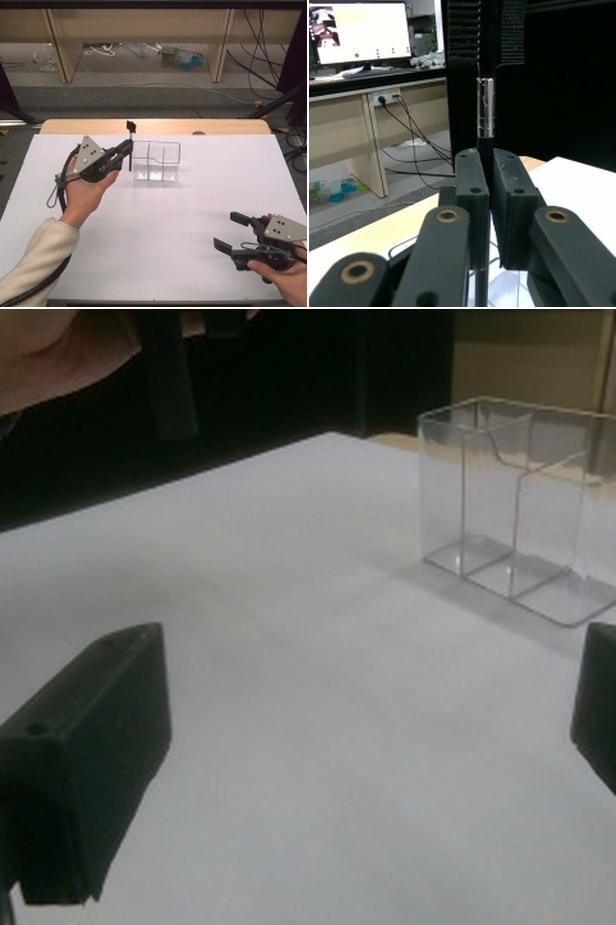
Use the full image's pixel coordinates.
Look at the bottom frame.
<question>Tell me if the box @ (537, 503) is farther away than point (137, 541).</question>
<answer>No</answer>
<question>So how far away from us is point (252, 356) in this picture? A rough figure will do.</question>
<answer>About 96 cm</answer>
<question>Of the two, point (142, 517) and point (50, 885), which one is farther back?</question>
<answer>Point (142, 517)</answer>
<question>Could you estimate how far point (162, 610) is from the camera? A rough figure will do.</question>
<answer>About 40 cm</answer>
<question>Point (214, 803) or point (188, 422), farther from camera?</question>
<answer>Point (188, 422)</answer>
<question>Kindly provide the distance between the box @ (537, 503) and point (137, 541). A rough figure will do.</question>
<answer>About 36 cm</answer>
